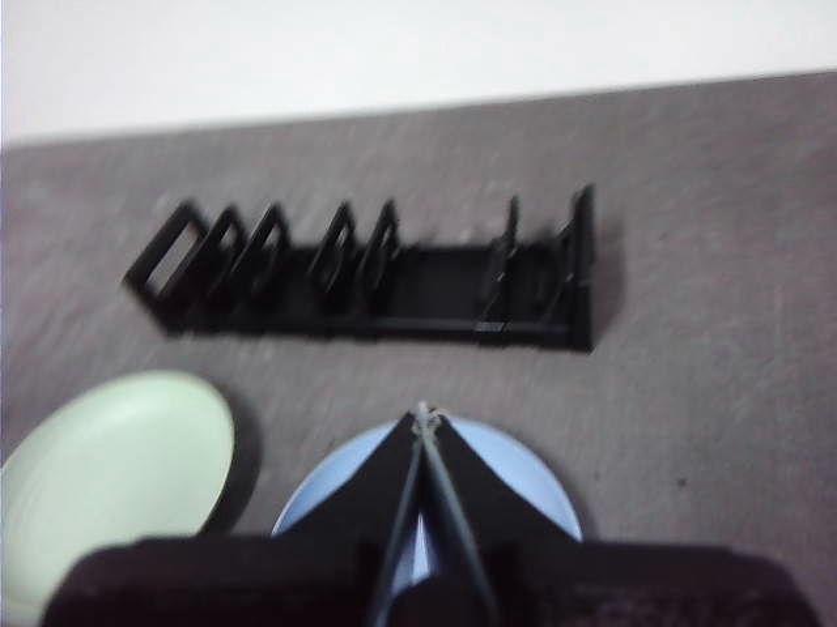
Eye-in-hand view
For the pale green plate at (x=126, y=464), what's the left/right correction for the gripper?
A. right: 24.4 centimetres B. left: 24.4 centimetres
B.
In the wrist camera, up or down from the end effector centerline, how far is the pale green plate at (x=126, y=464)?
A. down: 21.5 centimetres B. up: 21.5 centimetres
A.
